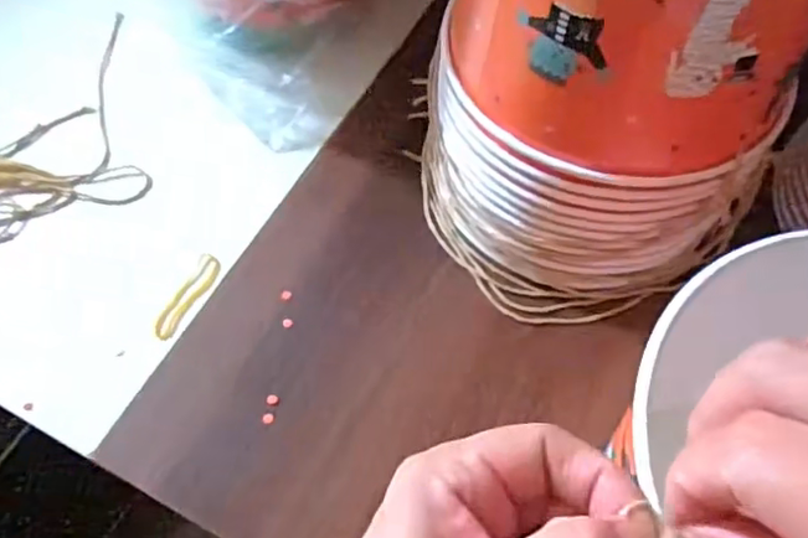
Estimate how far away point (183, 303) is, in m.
0.39
